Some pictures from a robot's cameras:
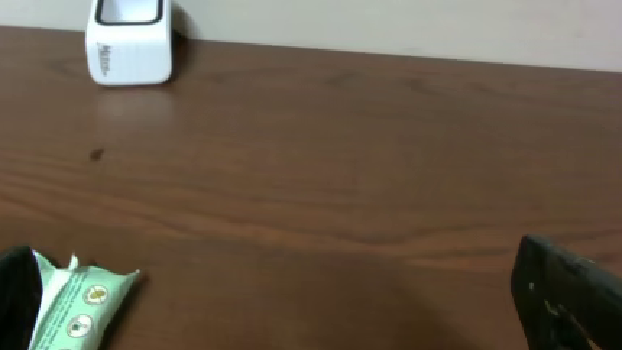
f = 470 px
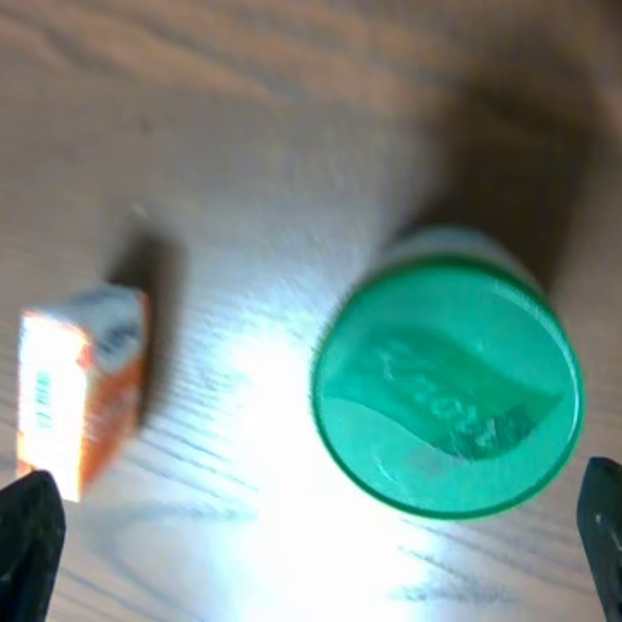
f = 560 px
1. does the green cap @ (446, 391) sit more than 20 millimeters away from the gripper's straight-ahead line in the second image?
Yes
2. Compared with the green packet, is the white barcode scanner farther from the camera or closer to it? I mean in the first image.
Farther
